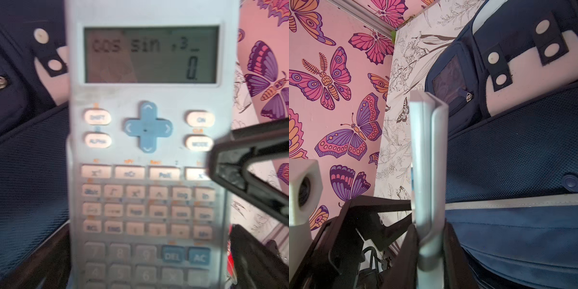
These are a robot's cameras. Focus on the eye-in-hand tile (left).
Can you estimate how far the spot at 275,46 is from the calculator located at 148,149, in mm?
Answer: Roughly 678 millimeters
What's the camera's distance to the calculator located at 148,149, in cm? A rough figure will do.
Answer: Roughly 7 centimeters
